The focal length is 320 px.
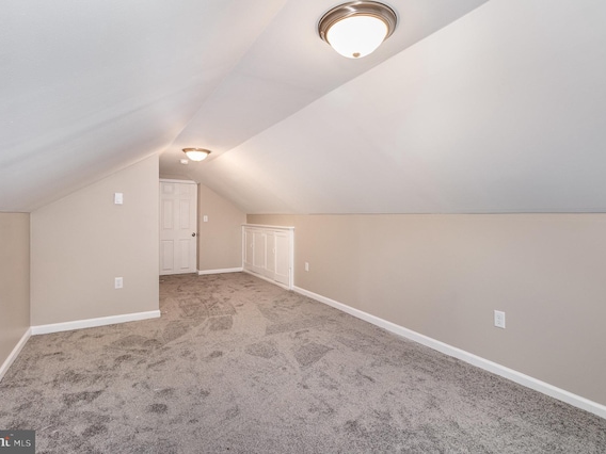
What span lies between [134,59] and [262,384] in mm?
2096

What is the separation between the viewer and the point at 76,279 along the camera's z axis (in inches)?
136

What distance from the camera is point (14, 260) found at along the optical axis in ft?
8.86

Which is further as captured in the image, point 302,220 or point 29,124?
point 302,220

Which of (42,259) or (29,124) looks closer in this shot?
(29,124)

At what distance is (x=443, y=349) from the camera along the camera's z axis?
2820 millimetres

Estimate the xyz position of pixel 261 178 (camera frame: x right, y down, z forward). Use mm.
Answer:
(-562, -665, 4434)

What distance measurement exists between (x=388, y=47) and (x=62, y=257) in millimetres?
3627

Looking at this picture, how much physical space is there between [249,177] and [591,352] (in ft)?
13.1

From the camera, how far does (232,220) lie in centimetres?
683

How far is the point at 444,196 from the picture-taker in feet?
8.55

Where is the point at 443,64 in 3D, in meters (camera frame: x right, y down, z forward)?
(0.70, -0.81, 1.62)

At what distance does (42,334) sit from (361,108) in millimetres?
3719

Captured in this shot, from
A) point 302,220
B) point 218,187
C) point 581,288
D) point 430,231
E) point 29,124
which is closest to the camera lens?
point 29,124

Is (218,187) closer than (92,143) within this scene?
No

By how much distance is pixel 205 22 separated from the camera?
43.0 inches

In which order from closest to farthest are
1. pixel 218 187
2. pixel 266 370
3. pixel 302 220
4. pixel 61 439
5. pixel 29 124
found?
1. pixel 29 124
2. pixel 61 439
3. pixel 266 370
4. pixel 302 220
5. pixel 218 187

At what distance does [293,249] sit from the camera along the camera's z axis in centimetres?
510

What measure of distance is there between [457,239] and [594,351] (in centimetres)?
112

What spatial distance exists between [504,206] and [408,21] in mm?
1559

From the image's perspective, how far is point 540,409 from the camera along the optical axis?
2004 millimetres

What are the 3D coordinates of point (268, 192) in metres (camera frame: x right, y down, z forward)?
(-0.52, -0.52, 4.82)

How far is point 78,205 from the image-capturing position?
3.44 meters
